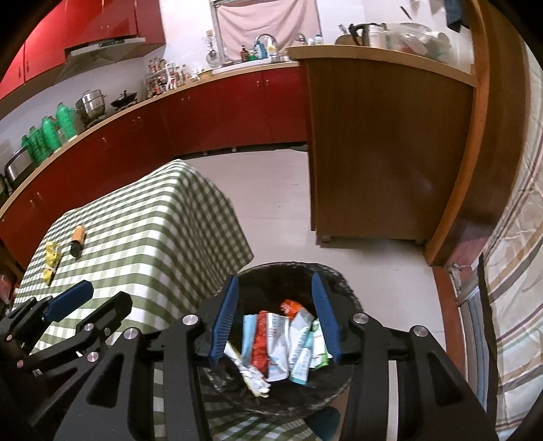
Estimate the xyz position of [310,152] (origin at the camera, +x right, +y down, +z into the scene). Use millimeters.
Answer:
(115, -247, 639)

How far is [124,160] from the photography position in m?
1.281

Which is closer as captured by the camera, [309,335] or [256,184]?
[309,335]

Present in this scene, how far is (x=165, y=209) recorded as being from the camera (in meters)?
0.281

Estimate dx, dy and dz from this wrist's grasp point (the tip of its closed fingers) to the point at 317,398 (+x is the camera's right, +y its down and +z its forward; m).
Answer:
(0.048, 0.164, 0.051)

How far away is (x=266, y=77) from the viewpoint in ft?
4.268

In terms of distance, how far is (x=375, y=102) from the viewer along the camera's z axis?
0.452 meters

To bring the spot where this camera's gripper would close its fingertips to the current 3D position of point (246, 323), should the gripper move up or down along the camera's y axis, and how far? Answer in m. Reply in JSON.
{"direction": "down", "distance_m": 0.101}

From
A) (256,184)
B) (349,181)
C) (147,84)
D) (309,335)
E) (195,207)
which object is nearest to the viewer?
(309,335)

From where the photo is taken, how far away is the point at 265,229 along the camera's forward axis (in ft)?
3.450

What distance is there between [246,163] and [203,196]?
1300 mm

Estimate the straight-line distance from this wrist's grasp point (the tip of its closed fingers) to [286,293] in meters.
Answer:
0.212

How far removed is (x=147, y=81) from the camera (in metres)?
1.633

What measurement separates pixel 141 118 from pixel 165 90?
60.5 cm

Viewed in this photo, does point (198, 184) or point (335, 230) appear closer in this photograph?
point (198, 184)

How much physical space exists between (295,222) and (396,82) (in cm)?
79.3

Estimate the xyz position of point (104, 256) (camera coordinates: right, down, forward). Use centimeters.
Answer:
(-23.2, 3.8, 21.2)

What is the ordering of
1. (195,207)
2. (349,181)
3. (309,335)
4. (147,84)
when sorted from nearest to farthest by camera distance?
(309,335) → (195,207) → (349,181) → (147,84)

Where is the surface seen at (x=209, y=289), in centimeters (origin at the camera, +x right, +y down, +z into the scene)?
(-12.2, 11.4, 36.2)

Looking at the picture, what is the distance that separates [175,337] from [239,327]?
0.257 m

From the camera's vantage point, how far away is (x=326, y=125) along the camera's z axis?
54.1 cm

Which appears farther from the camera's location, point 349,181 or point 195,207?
point 349,181

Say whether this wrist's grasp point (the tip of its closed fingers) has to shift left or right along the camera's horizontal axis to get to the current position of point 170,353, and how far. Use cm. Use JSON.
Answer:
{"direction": "left", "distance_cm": 3.6}

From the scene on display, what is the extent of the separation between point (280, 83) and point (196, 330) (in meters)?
1.709

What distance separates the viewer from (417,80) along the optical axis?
0.357 metres

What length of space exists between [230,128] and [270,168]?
1.908 ft

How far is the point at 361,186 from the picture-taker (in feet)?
2.154
